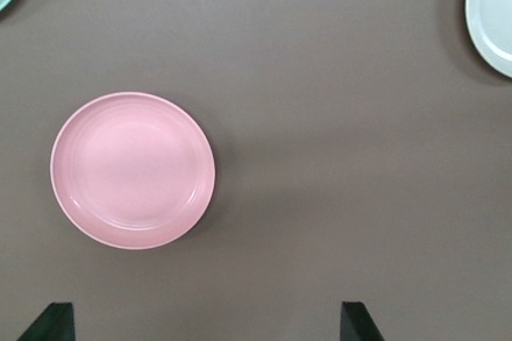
the pink plate near (132, 162) along-axis offset from the gripper tips:
40 cm
sideways alignment to the pink plate near (132, 162):
left 12 cm
